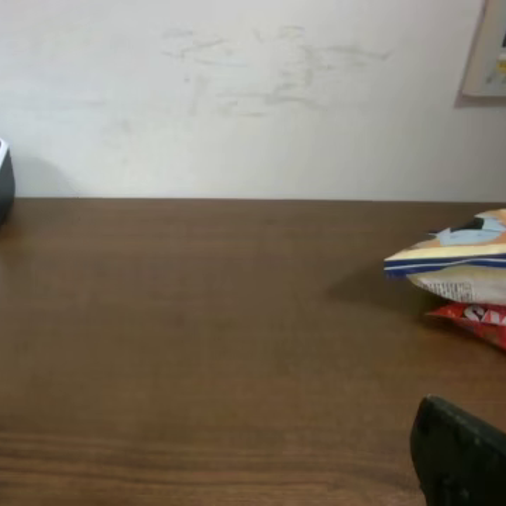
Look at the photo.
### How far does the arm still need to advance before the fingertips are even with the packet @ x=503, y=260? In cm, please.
19.4 cm

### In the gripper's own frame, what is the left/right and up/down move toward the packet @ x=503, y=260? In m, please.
Right 0.203 m, then down 0.056 m

